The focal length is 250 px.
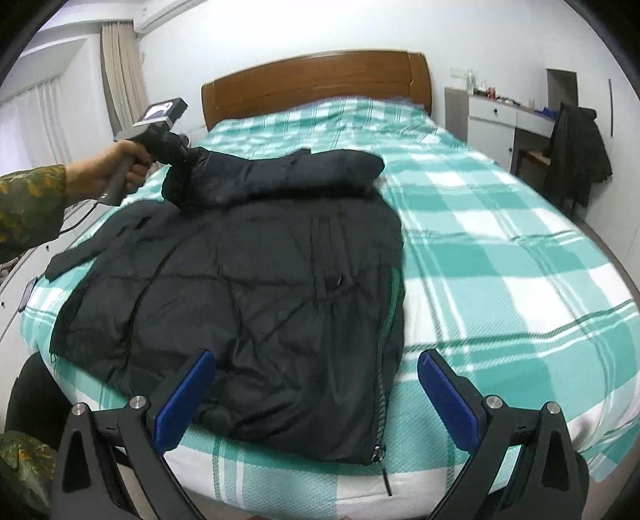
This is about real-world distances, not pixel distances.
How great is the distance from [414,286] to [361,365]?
0.124 meters

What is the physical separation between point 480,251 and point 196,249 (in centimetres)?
33.7

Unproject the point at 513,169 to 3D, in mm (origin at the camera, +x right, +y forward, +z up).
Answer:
(1526, 1339, 826)

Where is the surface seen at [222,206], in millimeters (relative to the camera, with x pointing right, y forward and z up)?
(-162, 392, 120)

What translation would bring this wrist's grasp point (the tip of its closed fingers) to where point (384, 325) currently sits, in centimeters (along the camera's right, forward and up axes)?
(4.2, 2.2, 0.5)

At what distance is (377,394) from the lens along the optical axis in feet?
0.387

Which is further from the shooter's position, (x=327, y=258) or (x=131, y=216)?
(x=131, y=216)

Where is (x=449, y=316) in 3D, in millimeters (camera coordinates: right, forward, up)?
(116, 192, -35)

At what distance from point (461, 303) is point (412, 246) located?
0.320ft

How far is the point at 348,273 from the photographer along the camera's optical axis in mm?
195

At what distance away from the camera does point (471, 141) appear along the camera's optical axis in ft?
4.133

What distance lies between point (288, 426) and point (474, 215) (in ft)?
1.269

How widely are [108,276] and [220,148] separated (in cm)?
121.6

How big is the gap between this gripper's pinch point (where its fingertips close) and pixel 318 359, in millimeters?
20

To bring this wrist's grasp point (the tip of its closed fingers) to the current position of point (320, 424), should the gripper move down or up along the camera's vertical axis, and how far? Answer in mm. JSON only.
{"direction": "down", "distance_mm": 42}

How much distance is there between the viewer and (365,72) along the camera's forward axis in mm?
1312

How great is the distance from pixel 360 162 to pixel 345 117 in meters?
1.140

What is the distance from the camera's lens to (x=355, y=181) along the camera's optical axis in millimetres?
361

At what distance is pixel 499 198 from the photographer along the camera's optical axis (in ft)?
1.199

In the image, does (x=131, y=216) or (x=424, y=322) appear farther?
(x=131, y=216)

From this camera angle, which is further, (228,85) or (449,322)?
(228,85)

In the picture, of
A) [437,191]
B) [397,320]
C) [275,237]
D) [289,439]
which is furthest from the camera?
[437,191]

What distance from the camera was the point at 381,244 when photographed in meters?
0.219

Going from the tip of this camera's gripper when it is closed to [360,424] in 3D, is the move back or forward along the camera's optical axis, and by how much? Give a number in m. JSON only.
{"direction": "back", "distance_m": 0.021}

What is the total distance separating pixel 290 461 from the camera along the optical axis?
0.453 feet

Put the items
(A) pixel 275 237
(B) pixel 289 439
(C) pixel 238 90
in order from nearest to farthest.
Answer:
(B) pixel 289 439
(A) pixel 275 237
(C) pixel 238 90

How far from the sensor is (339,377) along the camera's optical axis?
130mm
